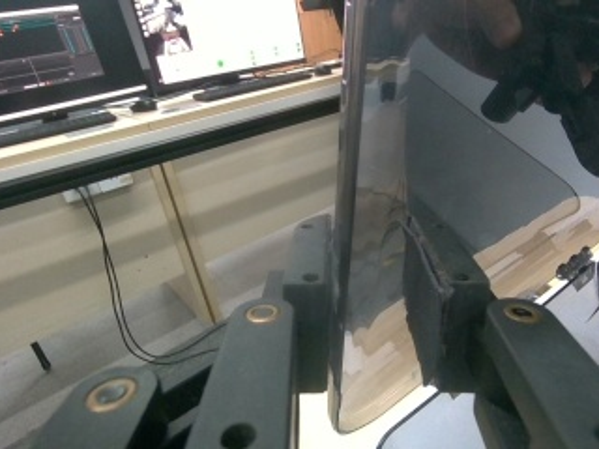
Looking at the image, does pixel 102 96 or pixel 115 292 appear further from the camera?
pixel 102 96

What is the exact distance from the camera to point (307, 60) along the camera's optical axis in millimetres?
1718

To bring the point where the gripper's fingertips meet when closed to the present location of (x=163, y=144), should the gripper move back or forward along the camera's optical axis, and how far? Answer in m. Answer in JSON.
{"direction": "forward", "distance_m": 0.741}

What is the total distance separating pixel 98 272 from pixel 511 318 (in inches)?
50.87

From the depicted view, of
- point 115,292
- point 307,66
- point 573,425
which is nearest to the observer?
point 573,425

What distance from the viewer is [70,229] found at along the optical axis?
1128mm

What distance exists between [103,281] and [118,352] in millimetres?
382

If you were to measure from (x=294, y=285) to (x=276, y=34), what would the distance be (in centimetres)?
168.9

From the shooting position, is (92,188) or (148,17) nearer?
(92,188)

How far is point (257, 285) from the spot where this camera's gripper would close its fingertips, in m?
1.596

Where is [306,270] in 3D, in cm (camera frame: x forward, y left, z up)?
(8.0, -0.1, -0.9)

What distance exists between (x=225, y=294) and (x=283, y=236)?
0.462m

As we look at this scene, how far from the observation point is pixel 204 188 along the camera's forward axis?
133.6 cm

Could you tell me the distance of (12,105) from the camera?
1.299 metres

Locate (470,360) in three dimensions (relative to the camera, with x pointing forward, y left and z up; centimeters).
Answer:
(7.5, -3.3, -2.6)

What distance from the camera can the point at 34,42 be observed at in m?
1.274

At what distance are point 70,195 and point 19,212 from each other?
0.117 meters

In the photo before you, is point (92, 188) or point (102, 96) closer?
point (92, 188)

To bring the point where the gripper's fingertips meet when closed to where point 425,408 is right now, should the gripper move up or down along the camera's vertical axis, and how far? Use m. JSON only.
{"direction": "down", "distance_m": 0.065}

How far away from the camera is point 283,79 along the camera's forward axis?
149.7cm

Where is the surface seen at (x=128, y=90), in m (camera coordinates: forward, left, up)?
(1.429, 0.580, 0.457)

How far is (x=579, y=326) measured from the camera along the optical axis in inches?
8.72

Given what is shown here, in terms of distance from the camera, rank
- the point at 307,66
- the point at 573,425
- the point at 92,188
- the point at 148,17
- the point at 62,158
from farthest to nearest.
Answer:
1. the point at 307,66
2. the point at 148,17
3. the point at 92,188
4. the point at 62,158
5. the point at 573,425

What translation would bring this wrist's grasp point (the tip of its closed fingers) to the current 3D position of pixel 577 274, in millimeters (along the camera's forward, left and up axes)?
(93, -131, -19)

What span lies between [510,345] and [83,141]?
1.178 metres

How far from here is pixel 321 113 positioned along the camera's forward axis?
3.410ft

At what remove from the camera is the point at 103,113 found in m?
1.365
